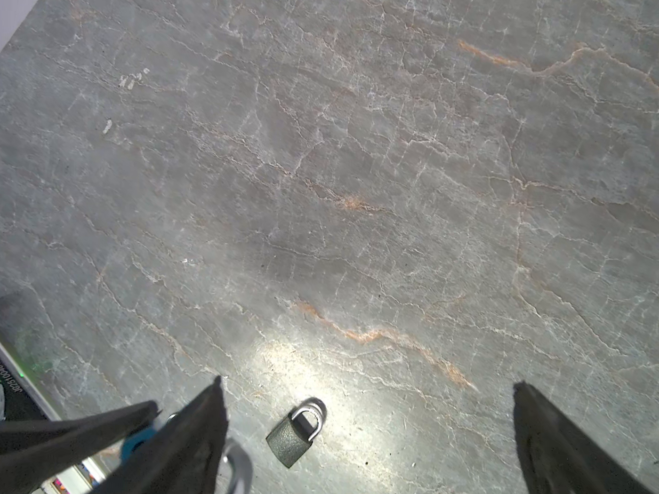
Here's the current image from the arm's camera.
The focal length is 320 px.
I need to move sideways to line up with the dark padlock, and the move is 0.07 m to the left.
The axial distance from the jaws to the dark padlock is 0.10 m.
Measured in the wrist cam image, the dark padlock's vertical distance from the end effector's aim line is 0.20 m down.
